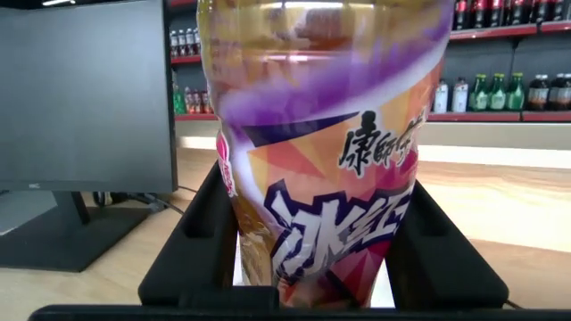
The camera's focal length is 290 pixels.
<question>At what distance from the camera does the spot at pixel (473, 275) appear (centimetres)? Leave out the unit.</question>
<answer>6.8</answer>
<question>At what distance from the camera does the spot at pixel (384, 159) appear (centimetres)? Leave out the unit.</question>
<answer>6.5</answer>
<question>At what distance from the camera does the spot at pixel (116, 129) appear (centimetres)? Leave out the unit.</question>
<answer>46.2</answer>
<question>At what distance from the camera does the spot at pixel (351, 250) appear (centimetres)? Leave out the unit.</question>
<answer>7.8</answer>
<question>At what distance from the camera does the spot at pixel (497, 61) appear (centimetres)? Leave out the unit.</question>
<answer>167.6</answer>
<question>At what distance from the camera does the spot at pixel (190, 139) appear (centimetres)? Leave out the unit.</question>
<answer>47.8</answer>
